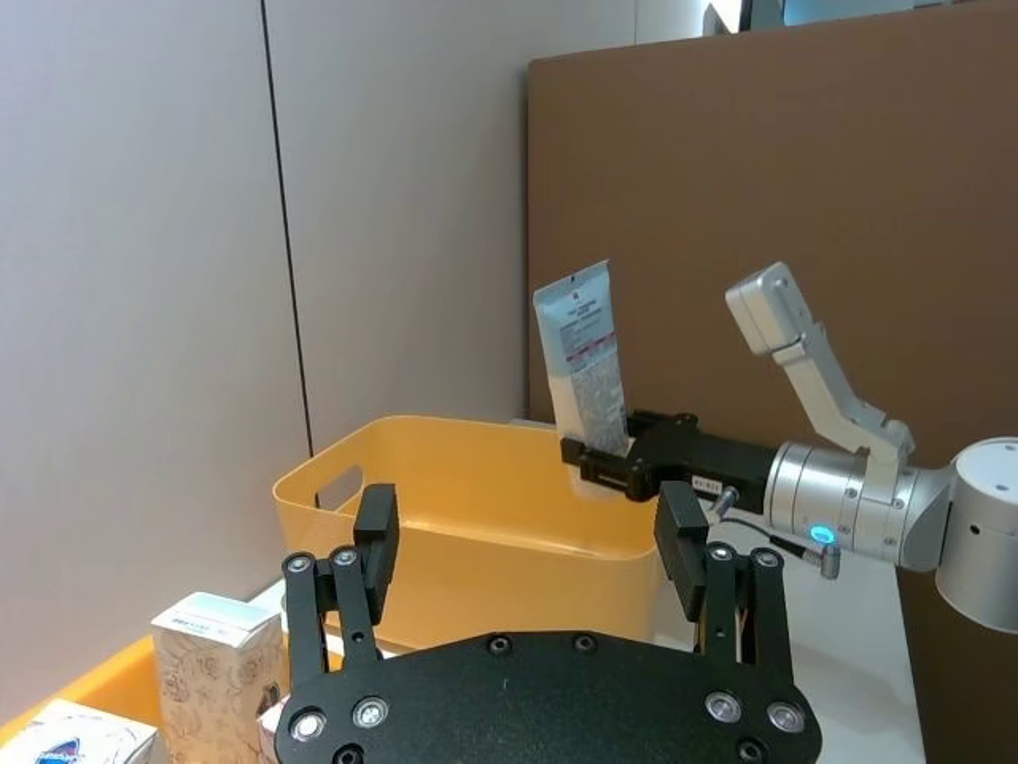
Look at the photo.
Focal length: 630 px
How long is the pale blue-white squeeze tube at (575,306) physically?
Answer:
123 mm
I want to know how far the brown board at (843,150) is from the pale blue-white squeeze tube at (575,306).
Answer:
457 mm
